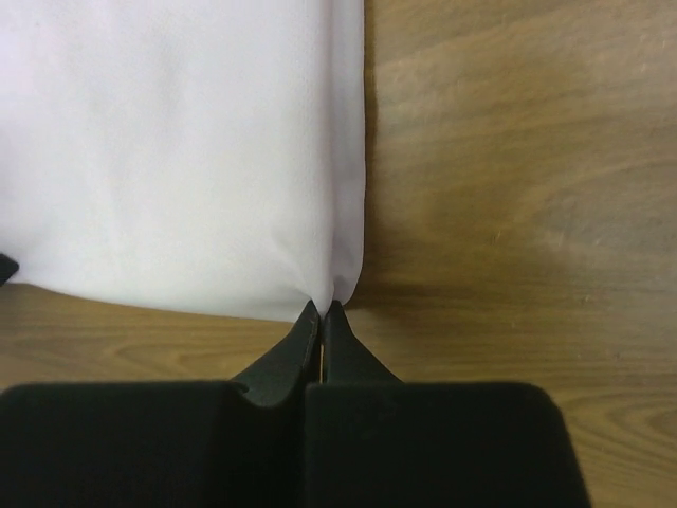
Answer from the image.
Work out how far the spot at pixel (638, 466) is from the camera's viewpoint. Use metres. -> approximately 0.137 m
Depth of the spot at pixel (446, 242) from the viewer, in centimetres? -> approximately 13.8 cm
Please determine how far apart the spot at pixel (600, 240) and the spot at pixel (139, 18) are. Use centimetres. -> approximately 17.1 cm
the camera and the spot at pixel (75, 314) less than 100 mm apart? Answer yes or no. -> no
